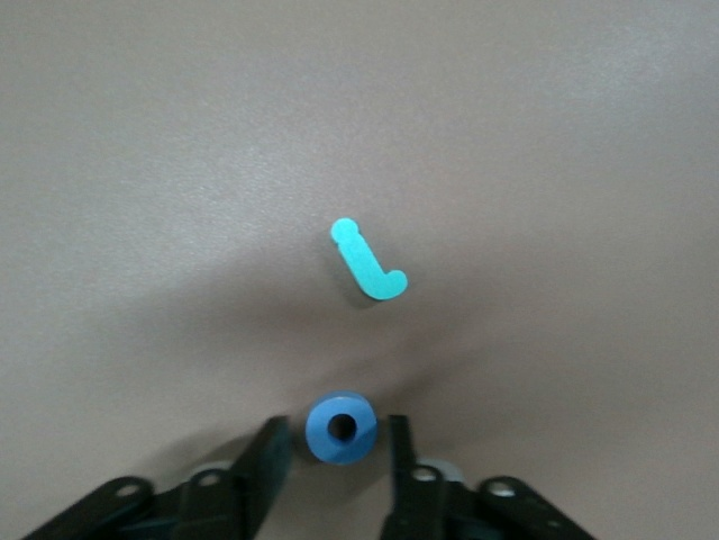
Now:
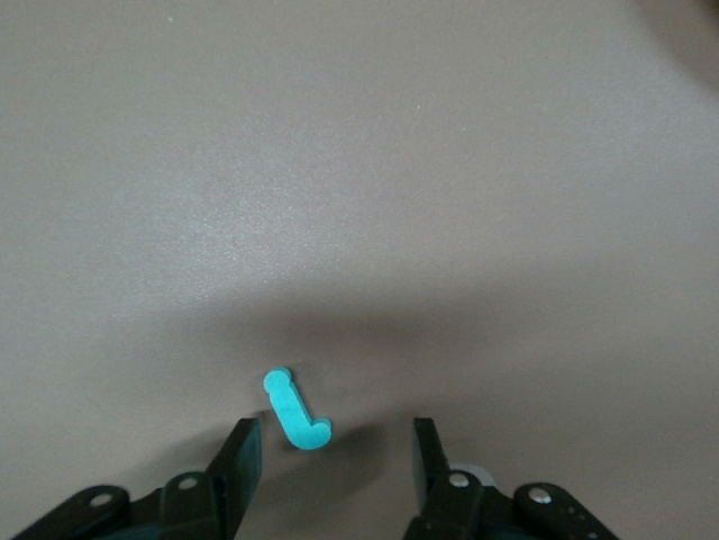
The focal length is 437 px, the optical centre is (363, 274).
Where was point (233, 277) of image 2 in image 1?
[283, 127]
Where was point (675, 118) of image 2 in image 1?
out of view
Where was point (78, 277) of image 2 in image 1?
[117, 140]
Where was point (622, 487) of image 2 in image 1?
[699, 317]
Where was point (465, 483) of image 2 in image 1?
on the gripper
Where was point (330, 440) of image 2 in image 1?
[406, 290]
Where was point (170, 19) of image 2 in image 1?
out of view
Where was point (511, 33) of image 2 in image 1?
out of view
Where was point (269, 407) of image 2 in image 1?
[339, 261]
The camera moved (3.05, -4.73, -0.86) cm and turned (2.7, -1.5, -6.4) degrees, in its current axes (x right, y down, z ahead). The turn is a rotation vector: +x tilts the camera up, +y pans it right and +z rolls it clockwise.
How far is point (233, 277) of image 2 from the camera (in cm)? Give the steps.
Match in image 1: (283, 127)
Lens distortion: small
Without the rotation = (283, 127) rotated by (-2.7, 1.5, 6.4) degrees = (311, 143)
Parallax in y = 143 − 277 = -134 px
Pixels from centre = 143 − 274 = -131 px
Depth = (focal length × move down − pixels from centre × move ahead) / parallax = (437 × (-4.73) − (-131) × (-0.86)) / (-134) = (-2067.01 − 112.66) / (-134) = -2179.67 / (-134) = 16.3 cm
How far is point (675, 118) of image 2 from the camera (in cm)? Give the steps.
Match in image 1: out of view, so can't triangulate
Depth by eye ≈ 18.3 cm
